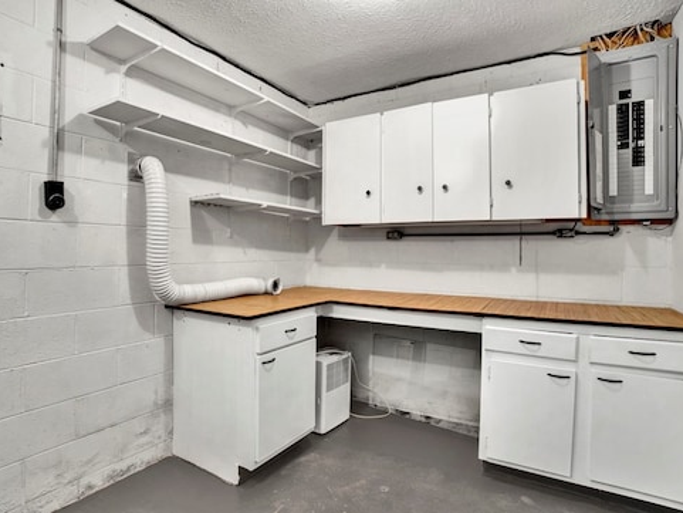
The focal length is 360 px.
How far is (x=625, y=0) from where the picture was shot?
2.02 metres

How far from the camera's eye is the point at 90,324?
6.14ft

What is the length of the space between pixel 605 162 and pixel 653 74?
0.54 m

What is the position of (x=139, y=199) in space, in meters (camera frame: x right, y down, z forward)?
(-1.18, -0.33, 2.10)

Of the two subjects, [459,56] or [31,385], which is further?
[459,56]

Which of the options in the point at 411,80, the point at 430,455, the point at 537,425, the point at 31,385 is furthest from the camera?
the point at 411,80

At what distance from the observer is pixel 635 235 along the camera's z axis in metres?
2.29

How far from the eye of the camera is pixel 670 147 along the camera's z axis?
6.95ft

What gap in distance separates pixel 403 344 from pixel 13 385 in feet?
7.99

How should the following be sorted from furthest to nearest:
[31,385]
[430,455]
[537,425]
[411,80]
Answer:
[411,80], [430,455], [537,425], [31,385]

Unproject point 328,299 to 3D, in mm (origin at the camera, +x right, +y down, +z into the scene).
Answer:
(-93, 302, 2573)

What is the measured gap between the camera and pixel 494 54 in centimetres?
260

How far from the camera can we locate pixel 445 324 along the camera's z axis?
88.7 inches

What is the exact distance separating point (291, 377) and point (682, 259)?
2284 mm

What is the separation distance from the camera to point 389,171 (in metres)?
2.72

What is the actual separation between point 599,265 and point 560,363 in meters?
0.87

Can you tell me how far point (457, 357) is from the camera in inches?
110

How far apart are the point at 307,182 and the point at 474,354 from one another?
2138 mm

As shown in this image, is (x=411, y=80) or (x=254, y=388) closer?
(x=254, y=388)

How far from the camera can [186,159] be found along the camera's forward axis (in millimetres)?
2388

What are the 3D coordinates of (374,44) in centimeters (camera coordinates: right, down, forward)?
(22, -144, 248)

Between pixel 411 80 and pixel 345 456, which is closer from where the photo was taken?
pixel 345 456

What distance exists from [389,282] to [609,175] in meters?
1.67
